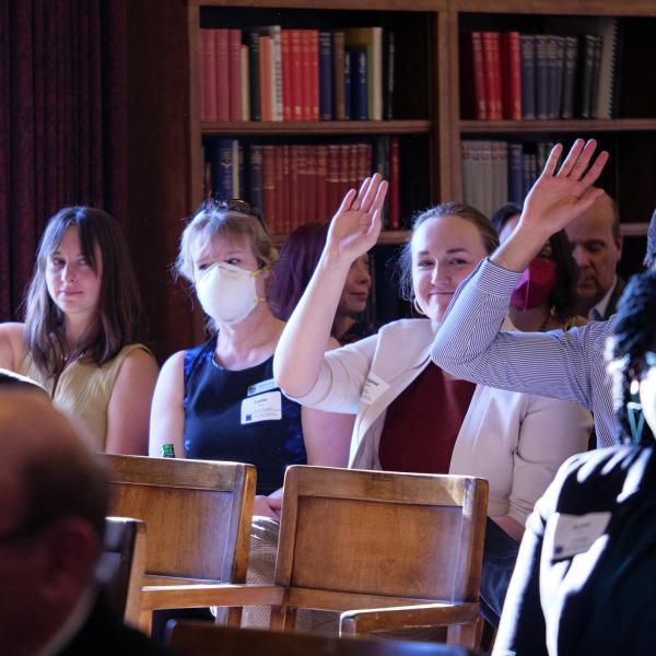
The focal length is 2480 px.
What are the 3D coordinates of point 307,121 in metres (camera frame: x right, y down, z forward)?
(-0.07, -0.72, 8.67)

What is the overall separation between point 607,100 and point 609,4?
1.27 feet

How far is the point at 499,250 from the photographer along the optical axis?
15.9 feet

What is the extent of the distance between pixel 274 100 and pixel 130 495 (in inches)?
132

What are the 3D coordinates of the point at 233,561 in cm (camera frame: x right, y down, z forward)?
(-20, 49, 521)

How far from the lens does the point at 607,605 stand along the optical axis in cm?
309

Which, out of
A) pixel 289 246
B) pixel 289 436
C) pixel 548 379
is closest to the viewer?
pixel 548 379

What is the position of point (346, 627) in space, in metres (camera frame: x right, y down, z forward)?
(0.03, 0.53, 4.35)

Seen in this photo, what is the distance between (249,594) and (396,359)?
39.0 inches

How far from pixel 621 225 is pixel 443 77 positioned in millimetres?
1035

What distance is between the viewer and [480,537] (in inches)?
192

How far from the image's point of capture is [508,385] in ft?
16.0

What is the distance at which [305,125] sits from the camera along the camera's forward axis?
866cm

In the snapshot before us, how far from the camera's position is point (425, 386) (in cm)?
585

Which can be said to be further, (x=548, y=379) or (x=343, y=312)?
(x=343, y=312)

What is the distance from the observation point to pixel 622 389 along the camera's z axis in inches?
141

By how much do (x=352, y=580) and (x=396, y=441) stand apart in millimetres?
735

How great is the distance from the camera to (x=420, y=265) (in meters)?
6.00

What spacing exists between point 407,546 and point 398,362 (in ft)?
2.85

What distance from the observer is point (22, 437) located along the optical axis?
1944mm

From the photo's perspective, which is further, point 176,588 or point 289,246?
point 289,246

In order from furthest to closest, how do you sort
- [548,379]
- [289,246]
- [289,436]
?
[289,246]
[289,436]
[548,379]

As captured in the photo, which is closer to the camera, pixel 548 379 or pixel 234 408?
pixel 548 379
